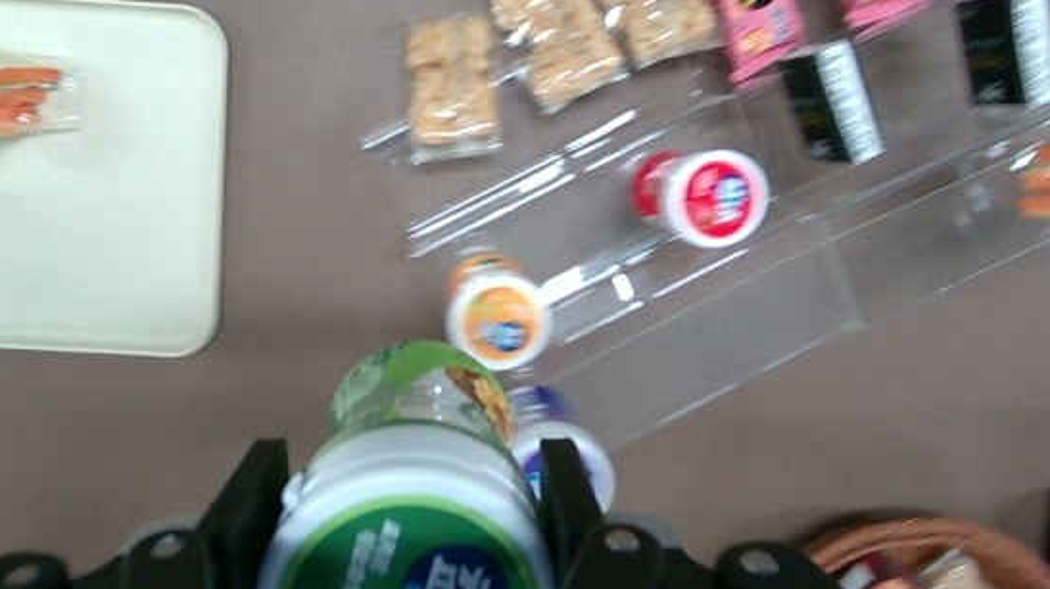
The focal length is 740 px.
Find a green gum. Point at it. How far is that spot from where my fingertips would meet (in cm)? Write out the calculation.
Where the fingertips would meet: pixel (419, 466), depth ~ 15.5 cm
Green gum: pixel (405, 540), depth ~ 12.4 cm
Ahead = object depth - fingertip depth = 12.4 - 15.5 = -3.1 cm
Right of the fingertips ~ 0.0 cm
Down from the fingertips ~ 0.2 cm
Straight-line distance = sqrt(ahead**2 + right**2 + down**2) = sqrt((-3.1)**2 + 0.0**2 + 0.2**2) = 3.1 cm
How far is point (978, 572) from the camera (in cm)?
60.8
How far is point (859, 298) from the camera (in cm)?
60.1
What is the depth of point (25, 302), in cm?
56.5
